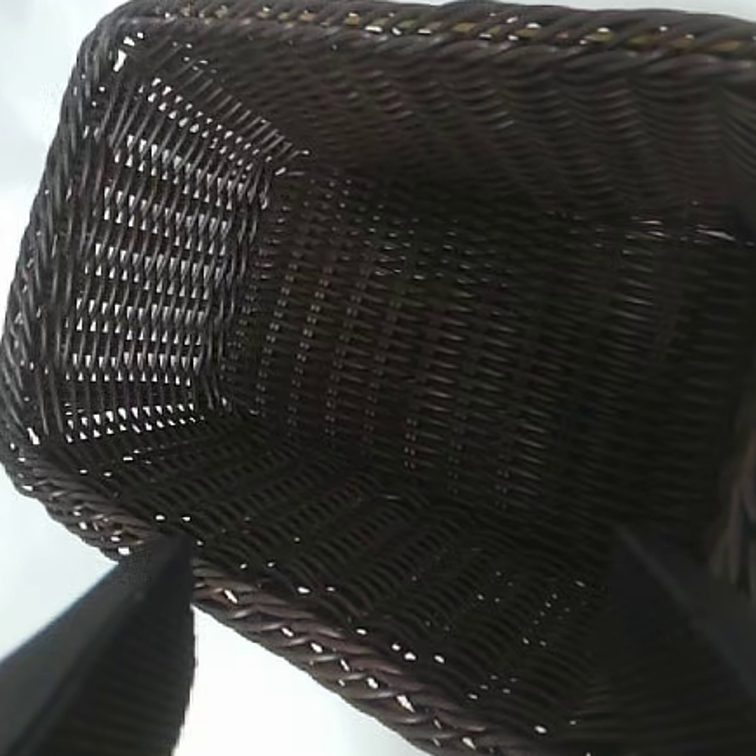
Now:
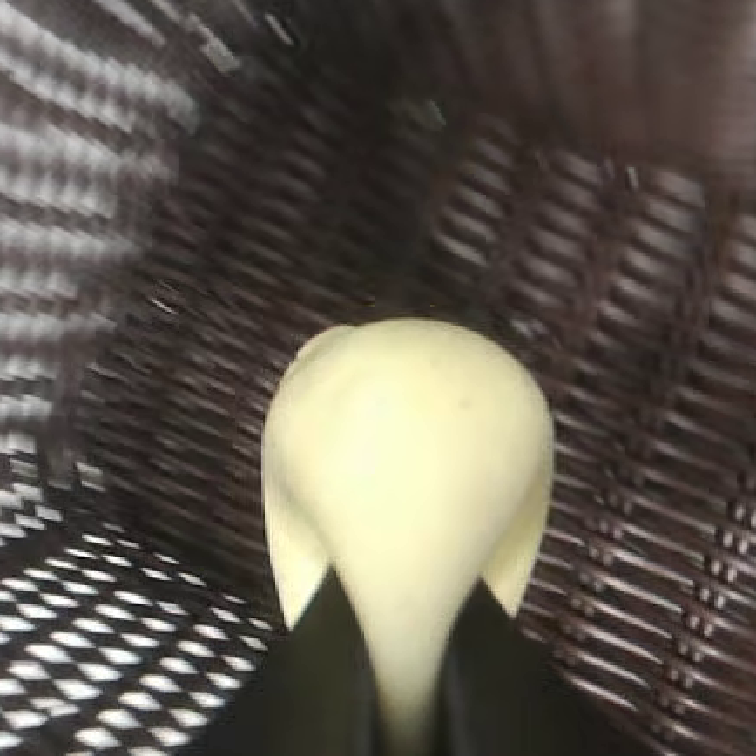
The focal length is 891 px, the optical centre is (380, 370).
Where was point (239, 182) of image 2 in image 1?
[290, 230]
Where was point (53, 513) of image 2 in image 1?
[204, 417]
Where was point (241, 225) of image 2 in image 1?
[292, 252]
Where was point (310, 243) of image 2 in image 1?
[327, 254]
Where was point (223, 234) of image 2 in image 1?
[284, 258]
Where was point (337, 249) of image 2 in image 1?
[340, 255]
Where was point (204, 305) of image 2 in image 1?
[275, 297]
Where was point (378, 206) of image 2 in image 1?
[359, 229]
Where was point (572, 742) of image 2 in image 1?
on the gripper
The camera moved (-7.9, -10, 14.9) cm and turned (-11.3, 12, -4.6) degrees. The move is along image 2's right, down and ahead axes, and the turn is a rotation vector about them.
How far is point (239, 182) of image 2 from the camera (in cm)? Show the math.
Match in image 1: (290, 230)
Lens distortion: small
Without the rotation = (290, 230) rotated by (11.3, -12, 4.6) degrees = (104, 15)
Parallax in y = 15 - 182 = -167 px
Pixels from centre = 15 - 370 = -355 px
Depth = (focal length · move down - pixels from centre · move ahead) / parallax = (891 · (-10) - (-355) · 14.9) / (-167) = (-8910 - (-5289.5)) / (-167) = -3620.5 / (-167) = 21.7 cm
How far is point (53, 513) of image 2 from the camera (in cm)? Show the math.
Match in image 1: (204, 417)
Lens distortion: small
Without the rotation = (204, 417) rotated by (11.3, -12, 4.6) degrees = (-1, 214)
Parallax in y = 214 - 513 = -299 px
Pixels from centre = 214 - 370 = -156 px
Depth = (focal length · move down - pixels from centre · move ahead) / parallax = (891 · (-10) - (-156) · 14.9) / (-299) = (-8910 - (-2324.4)) / (-299) = -6585.6 / (-299) = 22.0 cm
